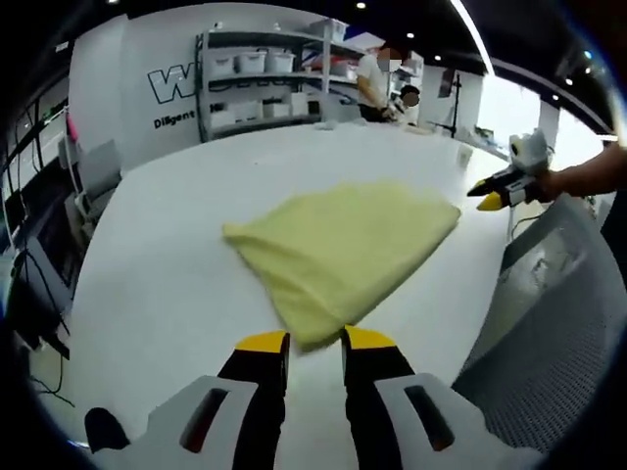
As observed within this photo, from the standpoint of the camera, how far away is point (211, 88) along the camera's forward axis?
184.3 centimetres

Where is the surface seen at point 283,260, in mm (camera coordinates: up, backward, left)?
(-31, -241, 40)

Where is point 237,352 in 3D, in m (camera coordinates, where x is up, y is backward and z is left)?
(-0.056, -0.082, 0.038)

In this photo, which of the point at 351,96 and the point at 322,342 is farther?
the point at 351,96

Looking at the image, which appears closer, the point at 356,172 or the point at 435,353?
the point at 435,353

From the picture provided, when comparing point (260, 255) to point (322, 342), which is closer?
point (322, 342)

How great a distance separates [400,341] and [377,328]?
0.026 m

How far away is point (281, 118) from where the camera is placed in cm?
217.6

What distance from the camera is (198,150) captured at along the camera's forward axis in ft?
2.505

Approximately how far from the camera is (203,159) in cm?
62.8

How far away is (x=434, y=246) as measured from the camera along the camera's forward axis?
0.271 metres

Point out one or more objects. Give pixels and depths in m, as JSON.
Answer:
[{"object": "white table", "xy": [176, 254], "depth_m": 0.248}, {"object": "yellow garment", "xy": [343, 245], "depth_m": 0.268}]

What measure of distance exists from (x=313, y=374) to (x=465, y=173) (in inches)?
30.95

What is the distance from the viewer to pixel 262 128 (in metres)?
2.456

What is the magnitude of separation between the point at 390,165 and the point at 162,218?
0.592 metres

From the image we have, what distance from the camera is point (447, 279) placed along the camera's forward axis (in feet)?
0.725

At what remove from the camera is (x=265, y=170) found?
19.38 inches

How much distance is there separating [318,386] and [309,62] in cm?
359.8
